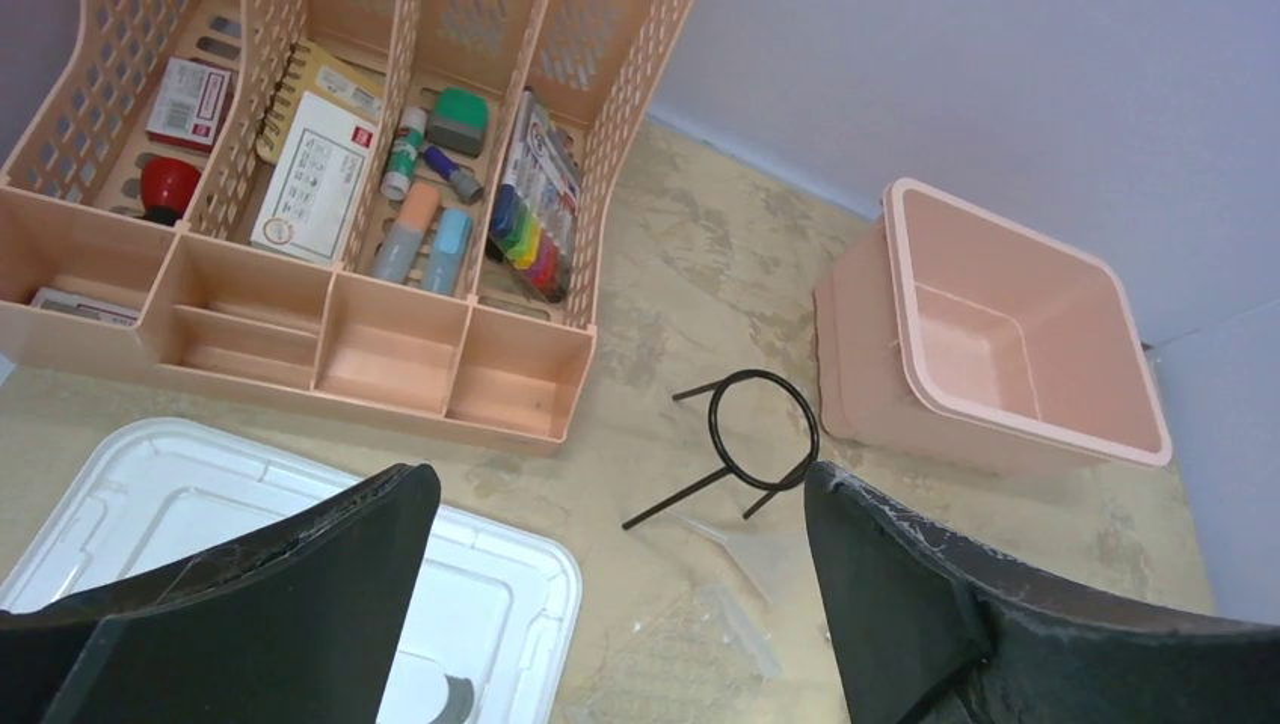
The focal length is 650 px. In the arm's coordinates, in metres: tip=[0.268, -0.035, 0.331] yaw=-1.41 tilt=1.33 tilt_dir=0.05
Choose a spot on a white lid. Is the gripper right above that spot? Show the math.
White lid: at (180, 486)
Spot straight below the gripper: (433, 616)
Gap right in the image ≈ -0.154 m
Gap up in the image ≈ 0.063 m
Image right, in the arm's axes = (cos(yaw), sin(yaw)) = (cos(-1.41), sin(-1.41)) = (0.160, -0.987)
Image up, in the arm's axes = (-sin(yaw), cos(yaw)) = (0.987, 0.160)
Move = gap right × image right + gap up × image up = -0.154 × (0.160, -0.987) + 0.063 × (0.987, 0.160) = (0.038, 0.162) m
New position = tip + move = (0.268, -0.035) + (0.038, 0.162) = (0.306, 0.127) m
Distance to move = √(0.038² + 0.162²) = 0.166 m
Lined up (within 0.02 m)? 0.166 ≥ 0.02, so no
